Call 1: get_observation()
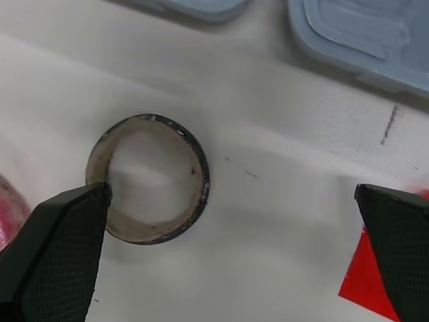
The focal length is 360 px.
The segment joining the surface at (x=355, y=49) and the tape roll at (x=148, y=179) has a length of 7.2 centimeters.
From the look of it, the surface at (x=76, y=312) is 7.5 centimeters from the camera.
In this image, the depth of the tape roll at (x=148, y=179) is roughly 11.7 centimeters.
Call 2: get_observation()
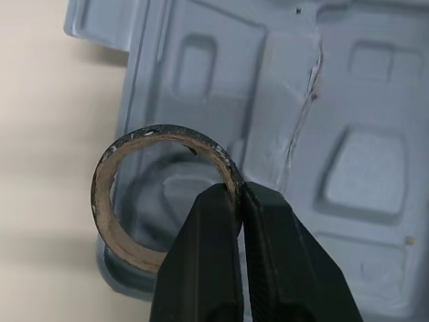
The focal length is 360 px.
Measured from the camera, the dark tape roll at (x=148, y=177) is 12.1 centimeters away.
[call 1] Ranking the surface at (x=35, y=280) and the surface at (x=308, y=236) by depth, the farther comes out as the surface at (x=308, y=236).
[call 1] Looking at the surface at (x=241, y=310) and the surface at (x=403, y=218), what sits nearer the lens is the surface at (x=403, y=218).
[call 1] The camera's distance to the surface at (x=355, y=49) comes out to 9.7 centimeters.
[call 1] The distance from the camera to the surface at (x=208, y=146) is 11.4 centimeters.
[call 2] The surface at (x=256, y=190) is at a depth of 9.5 centimeters.
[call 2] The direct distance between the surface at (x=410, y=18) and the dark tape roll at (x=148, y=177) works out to 10.3 centimeters.
